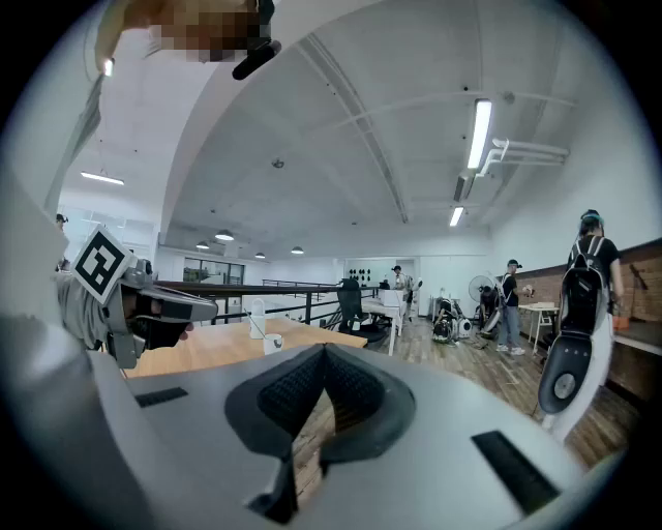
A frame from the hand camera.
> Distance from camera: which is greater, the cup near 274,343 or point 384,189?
Of the two, the cup near 274,343 and point 384,189, the farther is point 384,189.
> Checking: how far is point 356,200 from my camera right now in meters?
From where the picture was taken, point 356,200 is about 4.0m away.
